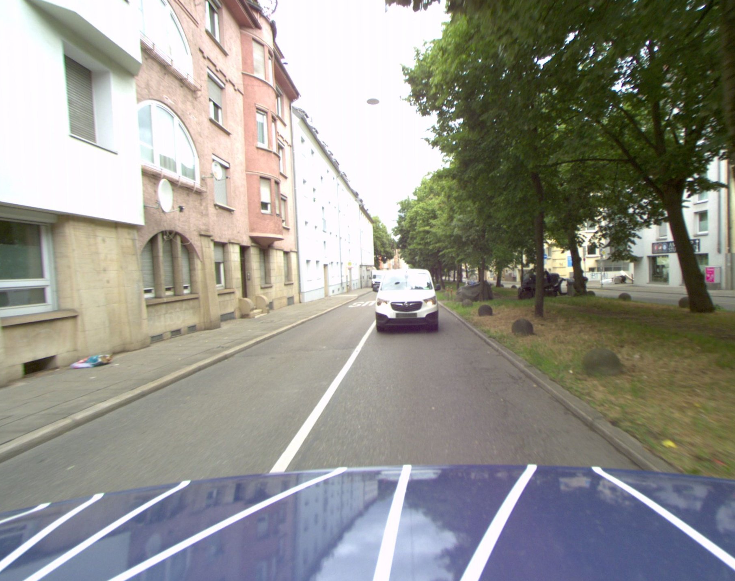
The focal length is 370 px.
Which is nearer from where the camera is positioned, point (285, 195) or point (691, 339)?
point (691, 339)

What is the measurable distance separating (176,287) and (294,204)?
14329 millimetres

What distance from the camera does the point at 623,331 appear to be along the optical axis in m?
7.54

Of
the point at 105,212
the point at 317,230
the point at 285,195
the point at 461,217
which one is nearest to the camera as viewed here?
the point at 105,212

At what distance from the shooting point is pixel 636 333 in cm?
726

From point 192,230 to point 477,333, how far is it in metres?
9.20

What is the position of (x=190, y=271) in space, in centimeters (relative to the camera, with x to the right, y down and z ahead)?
(-541, -60, 1218)

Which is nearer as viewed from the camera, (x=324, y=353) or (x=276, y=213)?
(x=324, y=353)

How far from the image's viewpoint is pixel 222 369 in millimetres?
8170

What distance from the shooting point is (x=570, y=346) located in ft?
22.4

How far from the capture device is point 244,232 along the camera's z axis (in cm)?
1716

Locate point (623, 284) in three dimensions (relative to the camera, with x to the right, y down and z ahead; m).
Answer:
(22.61, -0.48, 30.06)

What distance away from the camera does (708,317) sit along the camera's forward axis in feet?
29.8

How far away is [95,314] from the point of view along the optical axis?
8.32 metres

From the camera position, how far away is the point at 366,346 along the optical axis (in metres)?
9.12

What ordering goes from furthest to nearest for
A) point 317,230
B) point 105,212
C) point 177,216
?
1. point 317,230
2. point 177,216
3. point 105,212

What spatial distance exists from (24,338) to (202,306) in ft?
18.0

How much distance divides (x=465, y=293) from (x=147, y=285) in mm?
14132

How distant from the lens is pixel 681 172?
27.5 ft

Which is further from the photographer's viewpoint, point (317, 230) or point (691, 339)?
point (317, 230)

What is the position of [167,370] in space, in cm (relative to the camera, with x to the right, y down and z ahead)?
(-386, 157, 782)

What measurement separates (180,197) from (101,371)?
5723 mm

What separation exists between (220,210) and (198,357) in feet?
26.1
